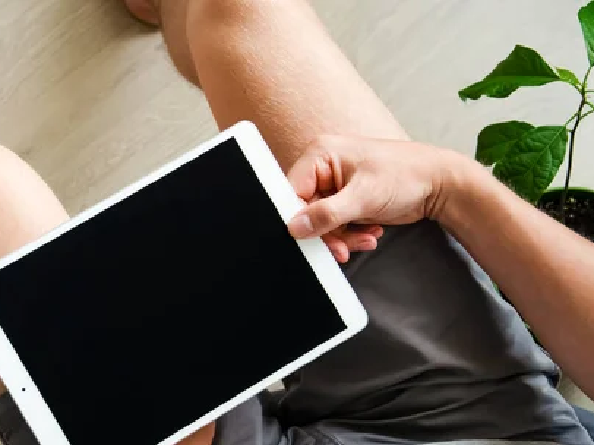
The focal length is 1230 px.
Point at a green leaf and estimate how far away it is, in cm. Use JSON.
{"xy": [512, 75], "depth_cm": 102.5}
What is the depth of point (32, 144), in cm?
131.8
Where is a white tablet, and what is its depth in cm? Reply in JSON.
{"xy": [160, 311], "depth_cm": 90.8}
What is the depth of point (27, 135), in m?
1.318
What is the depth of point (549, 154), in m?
1.031
